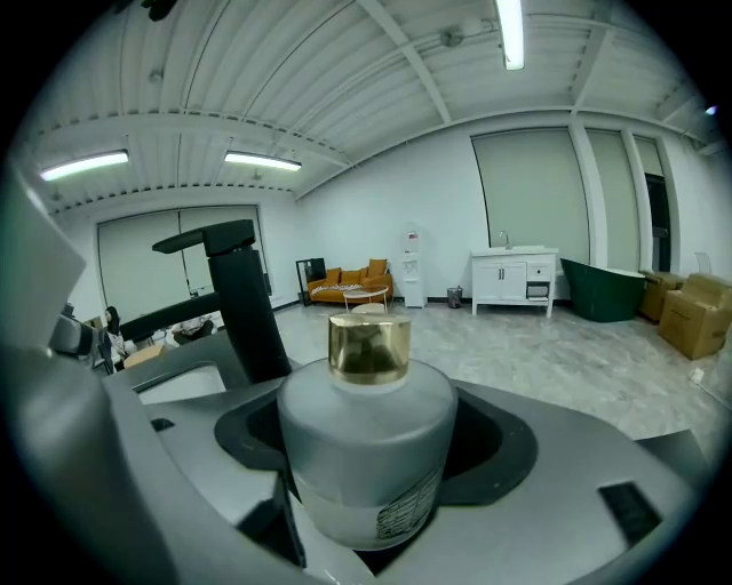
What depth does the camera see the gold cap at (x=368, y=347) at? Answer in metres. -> Its depth is about 0.068 m.
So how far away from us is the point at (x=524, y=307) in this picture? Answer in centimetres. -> It's roughly 190.2 cm from the lens.
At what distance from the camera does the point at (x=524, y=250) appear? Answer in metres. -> I'd estimate 1.516 m.
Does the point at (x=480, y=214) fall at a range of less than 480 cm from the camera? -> Yes.
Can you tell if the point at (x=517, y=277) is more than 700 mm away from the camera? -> Yes.
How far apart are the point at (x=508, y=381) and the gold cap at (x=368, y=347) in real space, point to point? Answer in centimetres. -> approx 139.6 cm
